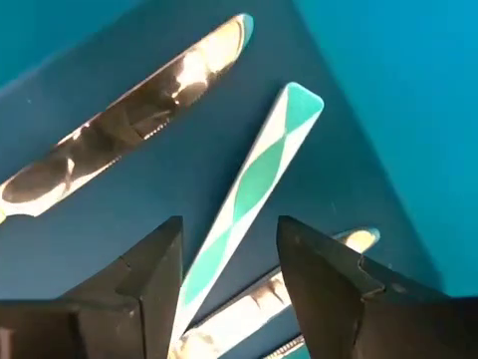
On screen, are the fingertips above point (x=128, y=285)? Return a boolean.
true
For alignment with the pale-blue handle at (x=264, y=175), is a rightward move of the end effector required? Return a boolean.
true
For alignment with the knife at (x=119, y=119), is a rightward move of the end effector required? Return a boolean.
false
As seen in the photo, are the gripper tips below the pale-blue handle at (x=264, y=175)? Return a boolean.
true
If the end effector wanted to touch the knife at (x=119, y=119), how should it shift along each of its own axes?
4.2 cm to the left, 3.4 cm up and 2.2 cm forward
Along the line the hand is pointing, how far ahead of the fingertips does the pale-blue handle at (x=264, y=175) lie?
roughly 1.9 cm
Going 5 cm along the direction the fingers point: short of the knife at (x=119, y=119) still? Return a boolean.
false
